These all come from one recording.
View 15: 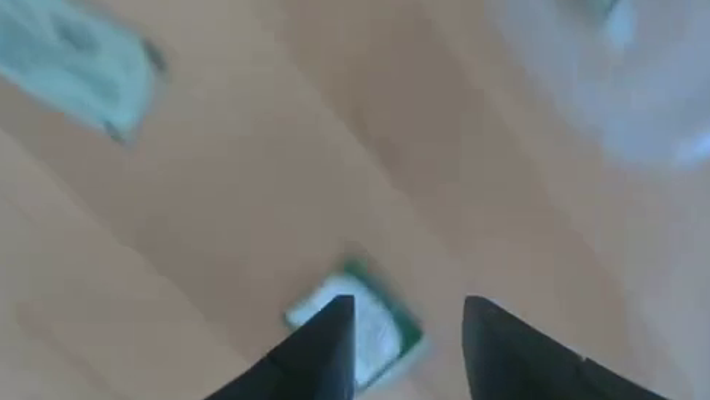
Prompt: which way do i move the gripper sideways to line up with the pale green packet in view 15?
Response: Left

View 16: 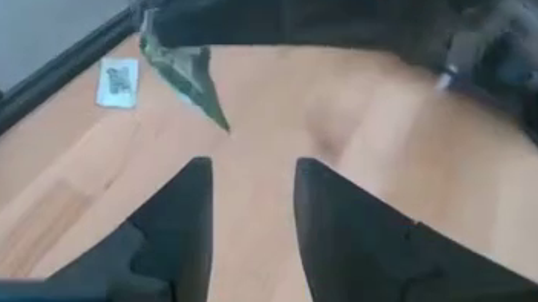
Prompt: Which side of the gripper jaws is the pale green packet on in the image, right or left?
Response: Left

